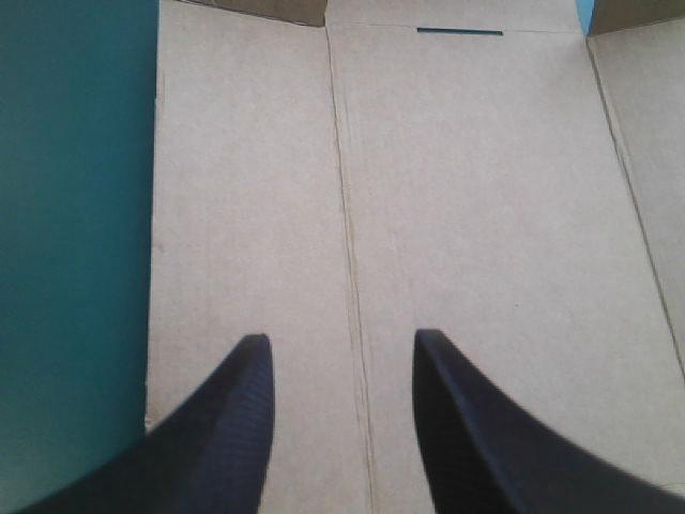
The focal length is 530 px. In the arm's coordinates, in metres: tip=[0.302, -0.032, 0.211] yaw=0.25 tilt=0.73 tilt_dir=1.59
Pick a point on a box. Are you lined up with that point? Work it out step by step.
Box: pixel (460, 193)
Going straight down, the gripper lands at: (285, 397)
Error right in the image ≈ 0.099 m
Error up in the image ≈ 0.108 m
Image right, in the arm's axes = (cos(yaw), sin(yaw)) = (cos(0.25), sin(0.25)) = (0.969, 0.247)
Image up, in the arm's axes = (-sin(yaw), cos(yaw)) = (-0.247, 0.969)
Move = error right × image right + error up × image up = 0.099 × (0.969, 0.247) + 0.108 × (-0.247, 0.969) = (0.069, 0.129) m
Target = tip + move = (0.302, -0.032) + (0.069, 0.129) = (0.371, 0.097) m
Length of the move = √(0.069² + 0.129²) = 0.146 m
Lined up (within 0.02 m)? 0.146 ≥ 0.02, so no
